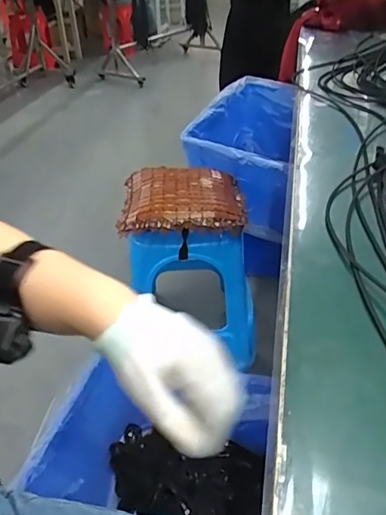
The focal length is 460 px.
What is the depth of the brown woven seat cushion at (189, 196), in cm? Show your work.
Endpoints: (116, 223), (246, 220)
True size ~ 31.9 cm
Size in pixels = sqrt((246 - 116)**2 + (223 - 220)**2) = 130 px
Distance from the camera = focal length * true size / size in pixels = 460 * 31.9 / 130 = 112.9 cm
